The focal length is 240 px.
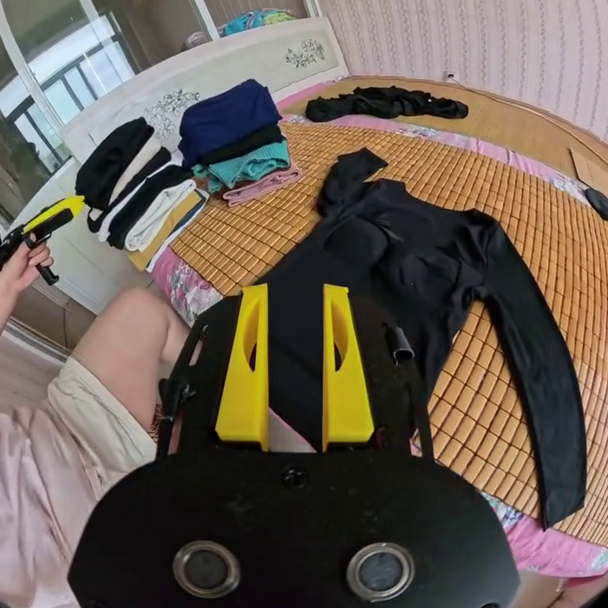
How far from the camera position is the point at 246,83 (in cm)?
53.5

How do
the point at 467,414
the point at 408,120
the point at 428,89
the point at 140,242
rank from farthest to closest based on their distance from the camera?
the point at 428,89 > the point at 408,120 > the point at 140,242 > the point at 467,414

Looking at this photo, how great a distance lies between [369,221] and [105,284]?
4.377 feet

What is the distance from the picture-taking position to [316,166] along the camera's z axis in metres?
0.69

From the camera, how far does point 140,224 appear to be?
573mm

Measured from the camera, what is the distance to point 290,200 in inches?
24.57

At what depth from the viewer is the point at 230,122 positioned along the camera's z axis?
542 mm

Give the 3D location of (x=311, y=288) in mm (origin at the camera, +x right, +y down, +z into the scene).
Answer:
(15, -29, 459)

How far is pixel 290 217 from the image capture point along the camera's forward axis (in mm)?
588

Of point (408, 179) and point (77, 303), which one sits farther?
point (77, 303)

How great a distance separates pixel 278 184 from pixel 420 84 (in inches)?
51.09

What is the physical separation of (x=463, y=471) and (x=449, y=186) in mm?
626

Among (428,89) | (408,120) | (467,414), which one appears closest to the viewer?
(467,414)

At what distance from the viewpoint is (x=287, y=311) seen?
447 mm

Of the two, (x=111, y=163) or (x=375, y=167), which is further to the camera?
(x=375, y=167)

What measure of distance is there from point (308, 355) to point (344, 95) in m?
1.19

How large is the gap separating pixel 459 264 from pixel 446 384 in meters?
0.22

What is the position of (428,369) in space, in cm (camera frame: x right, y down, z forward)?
(18.5, 9.9, 33.1)

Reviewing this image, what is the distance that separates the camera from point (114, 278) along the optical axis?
107.1 centimetres

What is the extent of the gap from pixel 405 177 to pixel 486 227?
0.27 metres

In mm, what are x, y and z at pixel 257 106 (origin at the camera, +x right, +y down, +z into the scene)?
(-129, -556, 538)

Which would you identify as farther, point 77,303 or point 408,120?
point 77,303

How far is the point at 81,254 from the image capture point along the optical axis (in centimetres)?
87.7
